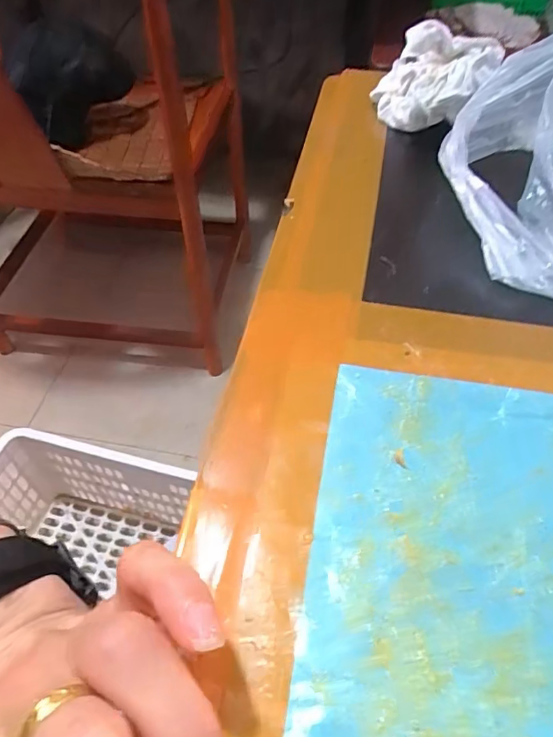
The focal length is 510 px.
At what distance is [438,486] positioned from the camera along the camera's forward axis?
188 mm

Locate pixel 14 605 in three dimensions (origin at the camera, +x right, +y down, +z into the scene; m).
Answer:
(-0.105, 0.095, 0.205)

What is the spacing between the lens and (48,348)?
1.284m

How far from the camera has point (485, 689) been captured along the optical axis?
0.480ft

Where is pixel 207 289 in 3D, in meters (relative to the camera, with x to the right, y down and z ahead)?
(-0.232, -0.264, 1.744)

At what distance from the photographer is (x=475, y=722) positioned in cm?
14.0

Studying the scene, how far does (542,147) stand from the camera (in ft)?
0.902

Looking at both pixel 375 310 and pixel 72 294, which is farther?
pixel 72 294

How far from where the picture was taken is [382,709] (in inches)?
5.59

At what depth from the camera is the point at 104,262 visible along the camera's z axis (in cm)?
169.8

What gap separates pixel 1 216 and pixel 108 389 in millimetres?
803

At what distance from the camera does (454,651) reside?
0.153 metres

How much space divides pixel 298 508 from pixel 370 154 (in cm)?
28.4

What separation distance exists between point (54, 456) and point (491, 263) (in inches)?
29.69

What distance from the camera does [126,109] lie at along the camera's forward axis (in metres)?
1.156

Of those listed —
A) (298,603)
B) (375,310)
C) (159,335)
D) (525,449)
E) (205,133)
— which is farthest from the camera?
(205,133)

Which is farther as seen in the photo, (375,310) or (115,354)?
(115,354)

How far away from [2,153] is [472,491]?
0.953 m

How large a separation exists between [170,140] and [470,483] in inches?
37.92

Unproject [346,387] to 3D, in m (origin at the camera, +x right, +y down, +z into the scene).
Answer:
(0.030, 0.008, 0.217)

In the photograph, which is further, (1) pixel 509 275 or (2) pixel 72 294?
(2) pixel 72 294

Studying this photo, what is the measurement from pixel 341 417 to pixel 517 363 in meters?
0.088

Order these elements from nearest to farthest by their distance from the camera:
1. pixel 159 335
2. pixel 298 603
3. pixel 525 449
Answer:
pixel 298 603 → pixel 525 449 → pixel 159 335
